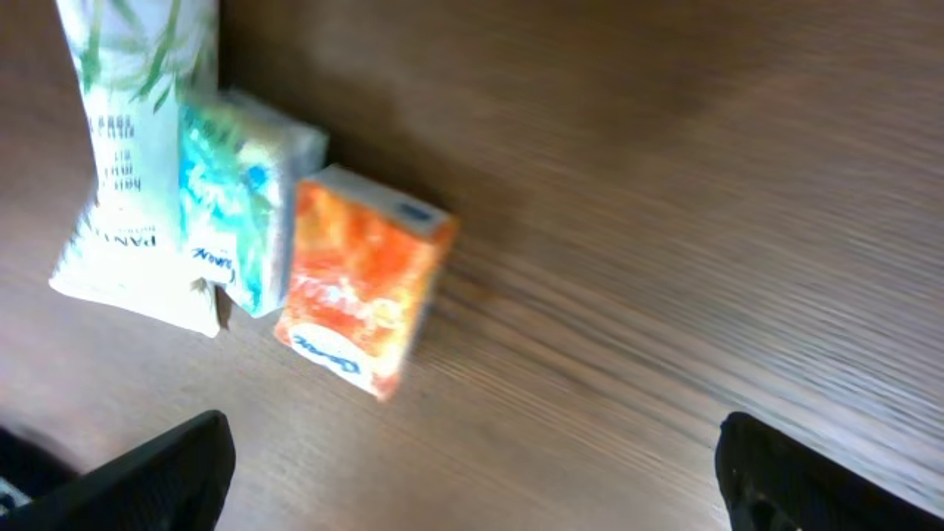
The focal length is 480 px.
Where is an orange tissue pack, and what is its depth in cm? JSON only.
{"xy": [375, 238], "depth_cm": 15.5}
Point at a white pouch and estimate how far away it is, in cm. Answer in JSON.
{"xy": [142, 42], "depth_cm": 15.1}
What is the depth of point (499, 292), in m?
0.174
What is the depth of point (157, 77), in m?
0.160
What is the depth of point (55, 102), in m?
0.237
